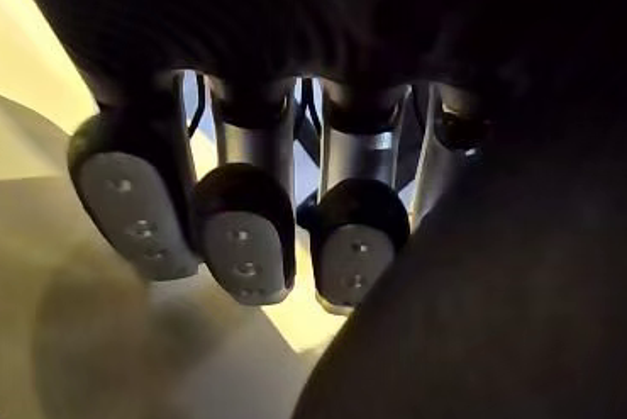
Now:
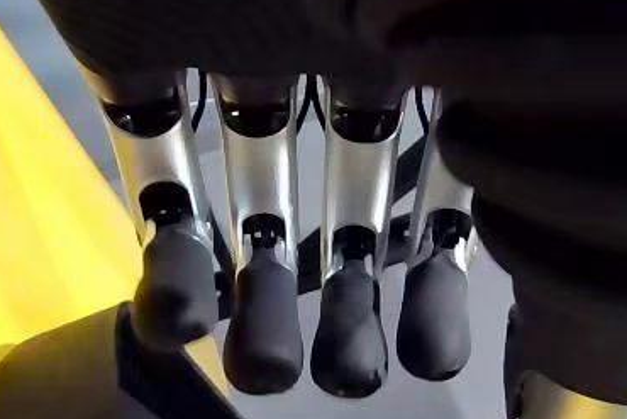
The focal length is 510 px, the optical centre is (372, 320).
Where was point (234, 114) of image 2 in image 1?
on the gripper
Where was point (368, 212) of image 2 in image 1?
moved
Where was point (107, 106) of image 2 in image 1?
on the gripper
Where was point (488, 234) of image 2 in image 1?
on the gripper
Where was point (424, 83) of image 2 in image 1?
on the gripper
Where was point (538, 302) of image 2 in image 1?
on the gripper
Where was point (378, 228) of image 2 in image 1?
moved
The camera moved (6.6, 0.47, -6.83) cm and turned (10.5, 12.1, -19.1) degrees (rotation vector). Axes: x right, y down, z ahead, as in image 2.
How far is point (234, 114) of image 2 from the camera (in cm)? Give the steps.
In image 1: it moves with the camera, so can't triangulate
Depth by eye ≈ 11.2 cm
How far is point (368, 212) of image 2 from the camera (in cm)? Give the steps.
In image 1: it moved, so can't triangulate
Depth by eye ≈ 12.8 cm
